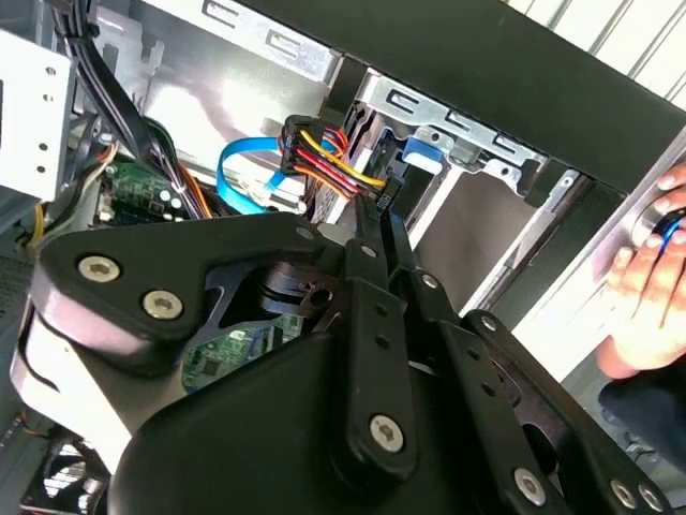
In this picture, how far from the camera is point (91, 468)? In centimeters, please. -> 34.5 centimeters
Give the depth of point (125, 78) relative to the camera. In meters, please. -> 0.246 meters
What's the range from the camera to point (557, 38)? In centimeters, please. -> 14.2 centimeters
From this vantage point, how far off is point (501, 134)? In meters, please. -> 0.164 meters
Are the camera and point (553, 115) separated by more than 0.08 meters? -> yes
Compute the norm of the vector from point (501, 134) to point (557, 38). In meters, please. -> 0.036 meters
